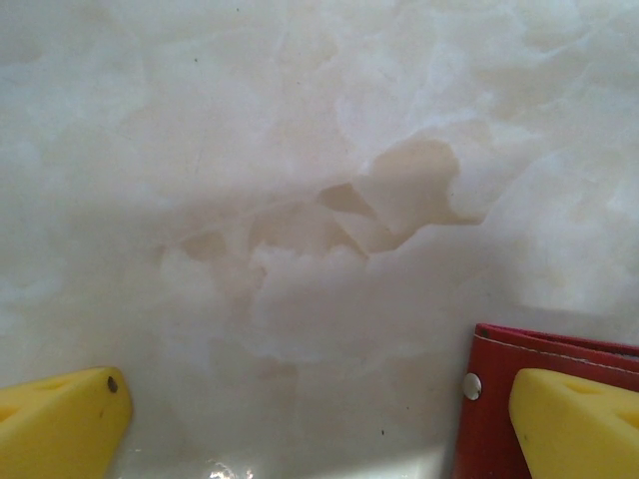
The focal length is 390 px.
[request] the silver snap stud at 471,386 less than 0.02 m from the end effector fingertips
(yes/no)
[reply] No.
